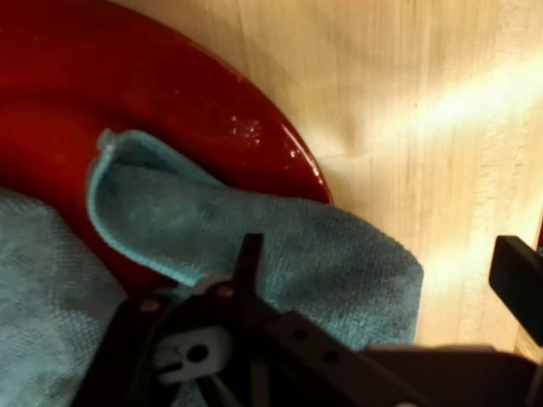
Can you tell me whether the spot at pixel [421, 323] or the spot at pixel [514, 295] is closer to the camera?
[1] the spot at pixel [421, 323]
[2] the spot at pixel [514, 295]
[2]
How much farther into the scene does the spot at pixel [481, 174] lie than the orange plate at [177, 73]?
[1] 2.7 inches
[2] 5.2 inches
[1]
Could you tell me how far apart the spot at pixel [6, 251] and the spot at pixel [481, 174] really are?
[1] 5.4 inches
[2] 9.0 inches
[2]
